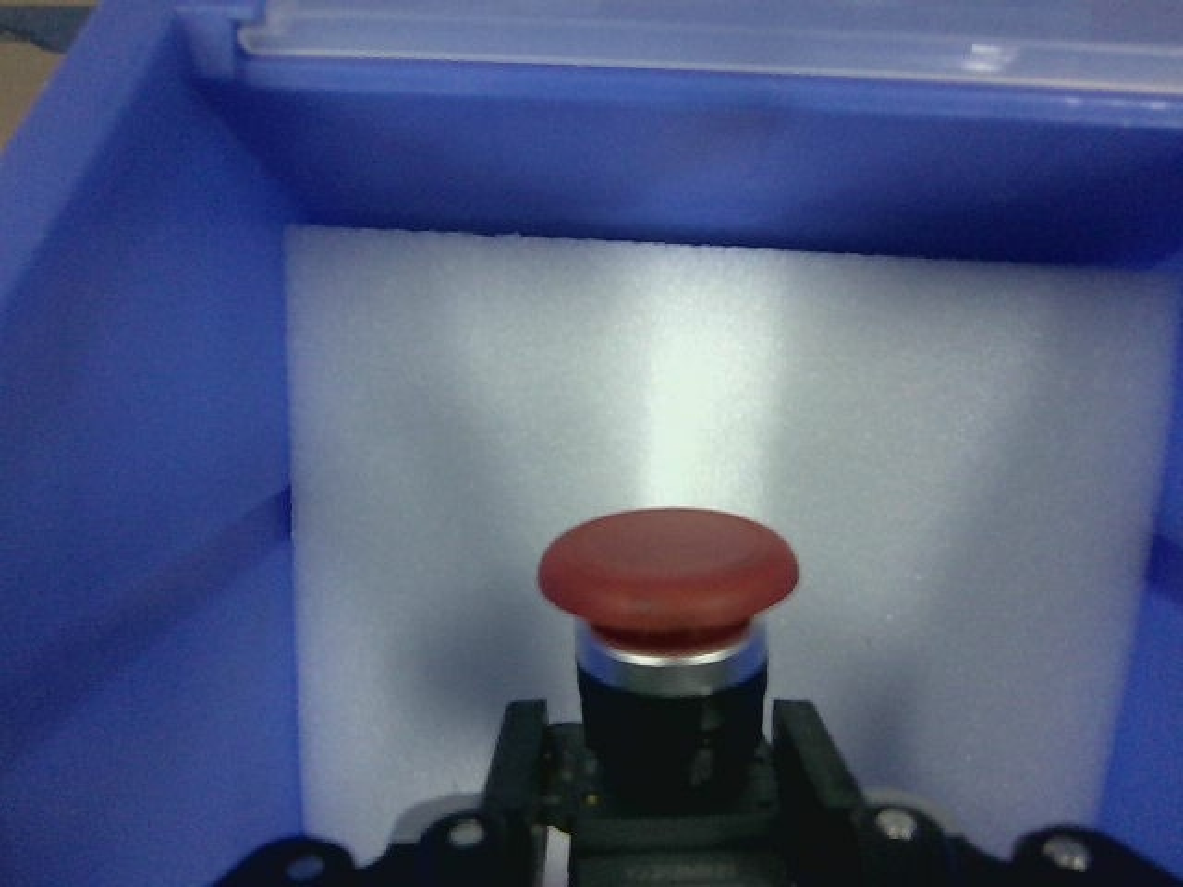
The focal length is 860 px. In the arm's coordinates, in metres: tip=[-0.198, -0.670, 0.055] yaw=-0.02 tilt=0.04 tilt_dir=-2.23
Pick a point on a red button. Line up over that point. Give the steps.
Red button: pixel (668, 564)
Spot straight below the gripper: (659, 755)
Error right in the image: about 0.002 m
Error up in the image: about 0.041 m
Image right, in the arm's axes = (cos(yaw), sin(yaw)) = (cos(-0.02), sin(-0.02)) = (1.000, -0.020)
Image up, in the arm's axes = (-sin(yaw), cos(yaw)) = (0.020, 1.000)
Move = error right * image right + error up * image up = 0.002 * (1.000, -0.020) + 0.041 * (0.020, 1.000) = (0.003, 0.041) m
Target = tip + move = (-0.198, -0.670) + (0.003, 0.041) = (-0.195, -0.629) m
Length of the move = sqrt(0.003^2 + 0.041^2) = 0.041 m
Lined up before moving (within 0.02 m)? 0.041 >= 0.02, so no
